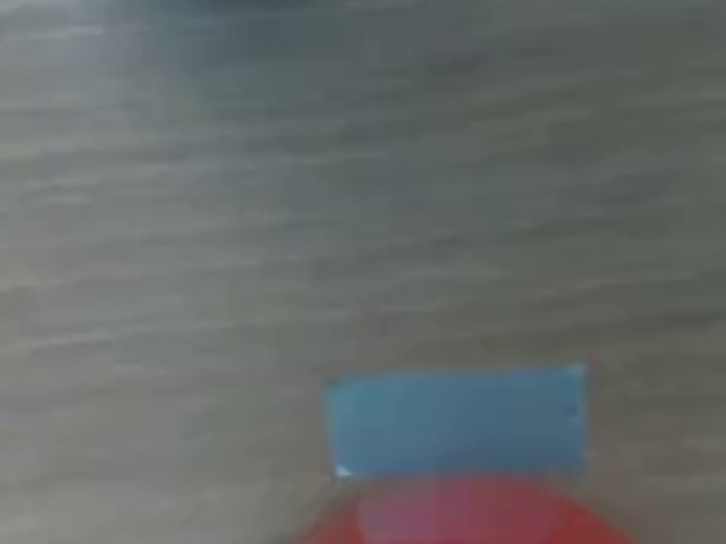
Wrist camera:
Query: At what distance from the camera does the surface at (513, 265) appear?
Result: about 0.268m
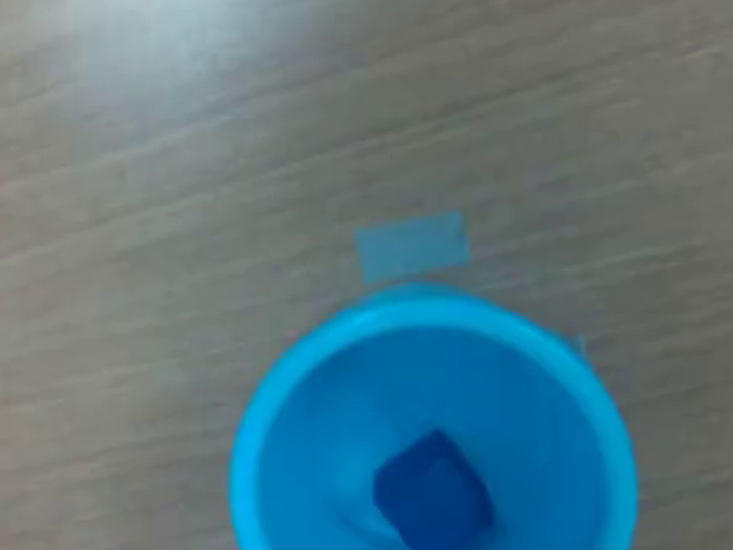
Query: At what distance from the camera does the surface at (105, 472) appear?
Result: about 0.331m
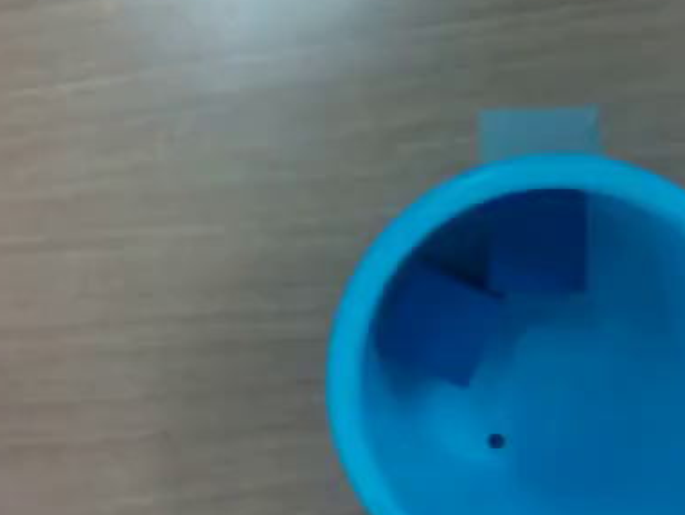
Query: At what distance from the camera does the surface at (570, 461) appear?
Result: about 0.297m
